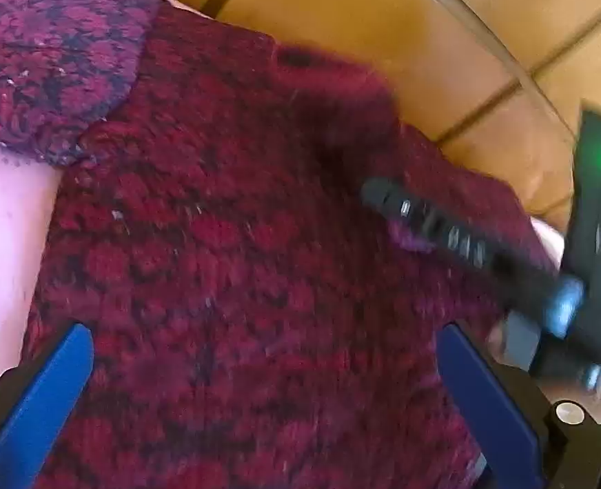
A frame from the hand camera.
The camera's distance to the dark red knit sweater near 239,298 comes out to 0.198 m.
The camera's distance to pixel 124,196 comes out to 0.184 m.
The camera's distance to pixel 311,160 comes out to 0.283 m.
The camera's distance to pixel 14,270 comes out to 0.153 m.
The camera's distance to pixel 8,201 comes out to 0.162 m.
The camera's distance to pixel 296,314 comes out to 0.215 m.
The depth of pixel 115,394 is 0.143 m.
